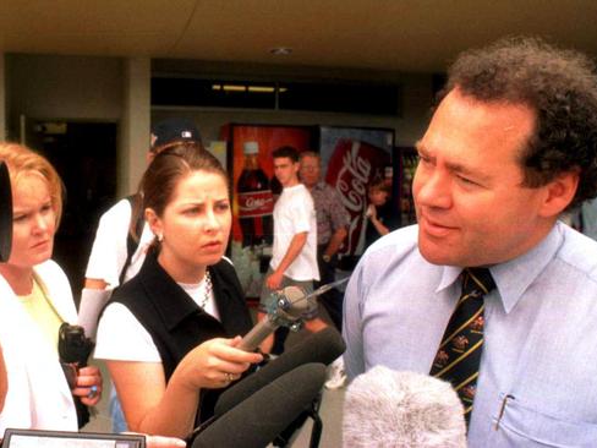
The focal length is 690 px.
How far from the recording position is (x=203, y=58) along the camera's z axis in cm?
733

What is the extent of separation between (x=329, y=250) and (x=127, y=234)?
3109mm

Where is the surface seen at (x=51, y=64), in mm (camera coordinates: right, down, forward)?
(-2761, -1790, 7546)

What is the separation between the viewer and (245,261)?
25.6 ft

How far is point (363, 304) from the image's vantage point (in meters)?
1.49

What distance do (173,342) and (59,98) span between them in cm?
680

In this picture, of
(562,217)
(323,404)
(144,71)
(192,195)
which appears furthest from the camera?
(144,71)

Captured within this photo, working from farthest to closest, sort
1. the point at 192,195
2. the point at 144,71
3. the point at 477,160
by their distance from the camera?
the point at 144,71 > the point at 192,195 > the point at 477,160

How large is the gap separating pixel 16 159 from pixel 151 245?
15.6 inches

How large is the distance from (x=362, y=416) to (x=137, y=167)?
6.61m

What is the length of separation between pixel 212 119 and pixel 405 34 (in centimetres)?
269

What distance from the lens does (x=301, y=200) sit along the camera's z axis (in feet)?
16.2

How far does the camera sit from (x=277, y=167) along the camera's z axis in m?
5.17

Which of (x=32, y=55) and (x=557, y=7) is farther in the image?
(x=32, y=55)

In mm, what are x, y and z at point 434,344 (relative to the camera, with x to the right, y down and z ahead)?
(258, 229, 1320)

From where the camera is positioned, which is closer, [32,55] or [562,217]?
[562,217]

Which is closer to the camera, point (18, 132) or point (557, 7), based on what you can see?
point (557, 7)

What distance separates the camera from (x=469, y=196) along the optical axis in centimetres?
114

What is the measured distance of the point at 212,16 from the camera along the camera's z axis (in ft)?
18.9

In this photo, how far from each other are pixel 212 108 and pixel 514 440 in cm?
722

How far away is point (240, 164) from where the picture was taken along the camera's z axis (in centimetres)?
785

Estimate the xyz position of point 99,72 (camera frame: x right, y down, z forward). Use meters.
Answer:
(-2.26, -1.72, 7.69)

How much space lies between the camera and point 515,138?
1130mm
